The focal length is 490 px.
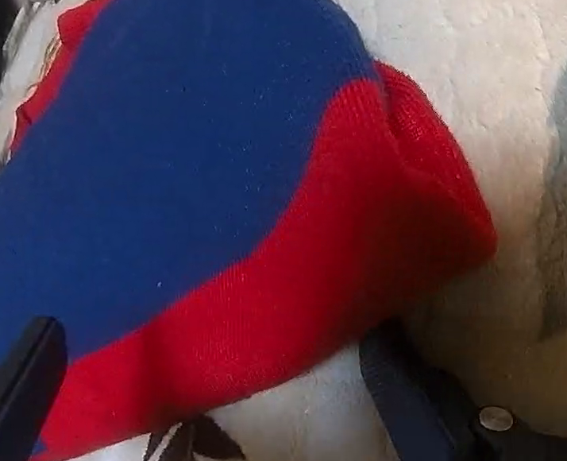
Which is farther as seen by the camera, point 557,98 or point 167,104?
point 167,104

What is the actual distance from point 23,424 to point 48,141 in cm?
22.5

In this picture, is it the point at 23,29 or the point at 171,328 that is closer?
the point at 171,328

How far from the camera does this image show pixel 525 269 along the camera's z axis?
0.09m

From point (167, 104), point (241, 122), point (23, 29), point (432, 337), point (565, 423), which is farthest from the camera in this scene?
point (23, 29)

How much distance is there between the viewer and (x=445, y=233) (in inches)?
3.64

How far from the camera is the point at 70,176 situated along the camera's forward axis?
0.742 ft

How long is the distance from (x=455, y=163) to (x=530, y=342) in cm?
4.1

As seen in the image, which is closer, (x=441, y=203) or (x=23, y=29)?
(x=441, y=203)

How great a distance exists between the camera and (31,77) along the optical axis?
0.42m

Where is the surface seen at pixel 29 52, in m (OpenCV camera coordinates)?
(-0.267, -0.189, 0.444)

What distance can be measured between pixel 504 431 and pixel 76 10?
328 mm

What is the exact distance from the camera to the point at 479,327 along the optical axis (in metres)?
0.10

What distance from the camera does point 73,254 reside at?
0.671 feet

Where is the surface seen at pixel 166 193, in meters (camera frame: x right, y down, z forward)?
(-0.039, -0.012, 0.161)

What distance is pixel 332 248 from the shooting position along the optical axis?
10.5 cm

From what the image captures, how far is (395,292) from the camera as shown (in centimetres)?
10.1

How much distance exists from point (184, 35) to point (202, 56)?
2.2cm

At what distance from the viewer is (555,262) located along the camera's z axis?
9.0 cm

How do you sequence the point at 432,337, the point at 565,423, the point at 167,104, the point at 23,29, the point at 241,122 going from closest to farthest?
the point at 565,423 < the point at 432,337 < the point at 241,122 < the point at 167,104 < the point at 23,29

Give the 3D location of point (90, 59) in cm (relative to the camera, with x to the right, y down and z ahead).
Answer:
(-10.7, -9.6, 24.9)

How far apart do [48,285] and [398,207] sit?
7.21 inches

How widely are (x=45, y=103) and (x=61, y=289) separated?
18.3cm
